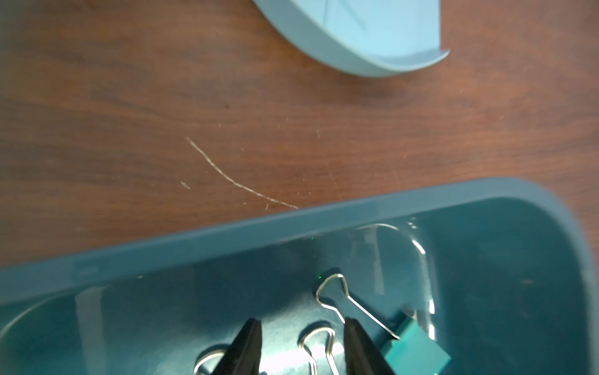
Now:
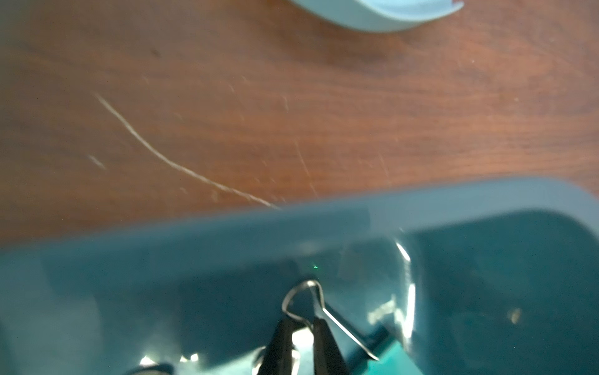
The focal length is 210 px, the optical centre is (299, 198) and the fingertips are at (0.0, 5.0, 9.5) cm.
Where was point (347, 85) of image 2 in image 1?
[363, 117]
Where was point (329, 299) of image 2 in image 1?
[352, 288]
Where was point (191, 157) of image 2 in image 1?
[250, 179]
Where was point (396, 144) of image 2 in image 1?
[405, 160]
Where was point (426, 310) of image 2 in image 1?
[440, 293]
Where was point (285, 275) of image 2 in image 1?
[316, 268]
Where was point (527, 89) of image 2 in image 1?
[509, 109]
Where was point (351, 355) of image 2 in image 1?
[378, 337]
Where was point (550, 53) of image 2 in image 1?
[525, 79]
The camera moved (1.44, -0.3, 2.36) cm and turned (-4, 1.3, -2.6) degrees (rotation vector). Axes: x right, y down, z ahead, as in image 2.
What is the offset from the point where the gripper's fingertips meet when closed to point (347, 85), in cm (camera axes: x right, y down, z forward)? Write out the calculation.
In image 1: (363, 117)
Lens distortion: small
Without the rotation = (363, 117) rotated by (4, -1.3, 2.6) degrees = (364, 103)
Shift in y = 103 - 85 = 18 px
Pixels from centre = 103 - 198 = -95 px
Depth = (focal length · move down - pixels from centre · move ahead) / shift = (210 · (-0.3) - (-95) · 2.36) / 18 = (-63 - (-224.2)) / 18 = 161.2 / 18 = 9.0 cm
Right of the camera ≈ 2.0 cm
Down from the camera ≈ -4.5 cm
Offset = (right, down, depth) - fingertips = (2.0, -4.5, 9.0) - (0.0, 5.0, 9.5) = (2.0, -9.5, -0.5) cm
If I closed now, would that point be between the fingertips? no
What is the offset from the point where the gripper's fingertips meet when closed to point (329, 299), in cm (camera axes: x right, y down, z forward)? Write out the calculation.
In image 1: (352, 288)
Lens distortion: small
Without the rotation = (352, 288) rotated by (4, -1.3, 2.6) degrees = (342, 273)
Shift in y = 273 - 299 = -26 px
Pixels from centre = 273 - 198 = 75 px
Depth = (focal length · move down - pixels from centre · move ahead) / shift = (210 · (-0.3) - 75 · 2.36) / (-26) = (-63 - 177) / (-26) = -240 / (-26) = 9.2 cm
Right of the camera ≈ 1.3 cm
Down from the camera ≈ 4.1 cm
Offset = (right, down, depth) - fingertips = (1.3, 4.1, 9.2) - (0.0, 5.0, 9.5) = (1.3, -0.9, -0.3) cm
If I closed now, would that point be between the fingertips? yes
